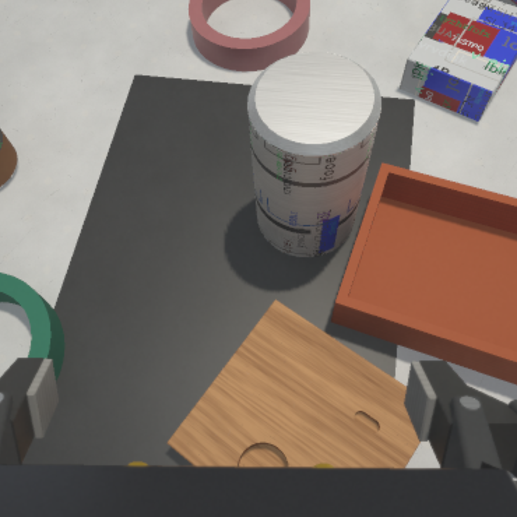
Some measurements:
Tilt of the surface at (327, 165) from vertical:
0°
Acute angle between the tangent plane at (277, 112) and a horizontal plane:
0°
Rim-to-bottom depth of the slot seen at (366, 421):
0.5 cm
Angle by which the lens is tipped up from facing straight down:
25°
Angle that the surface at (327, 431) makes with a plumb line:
90°
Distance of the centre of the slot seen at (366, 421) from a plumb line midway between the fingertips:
6.2 cm
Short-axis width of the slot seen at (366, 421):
0.8 cm
